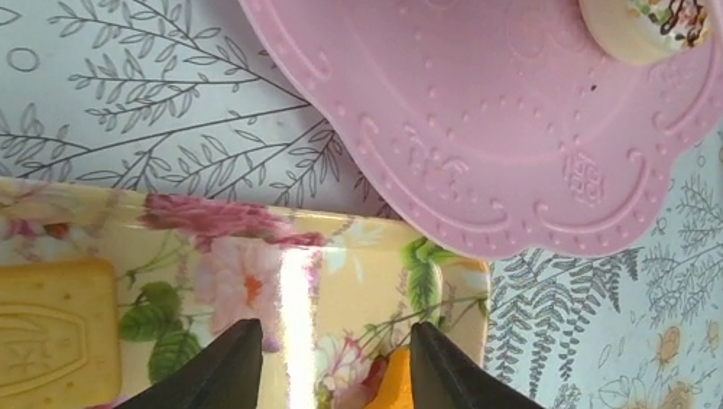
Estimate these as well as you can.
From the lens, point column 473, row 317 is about 21.8cm away.
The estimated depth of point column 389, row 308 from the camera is 21.0cm.
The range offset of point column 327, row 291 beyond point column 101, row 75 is 3.6cm.
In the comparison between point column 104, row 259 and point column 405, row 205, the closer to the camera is point column 104, row 259.
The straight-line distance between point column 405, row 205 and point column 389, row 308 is 4.2cm.
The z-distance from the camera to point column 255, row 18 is 15.7cm.
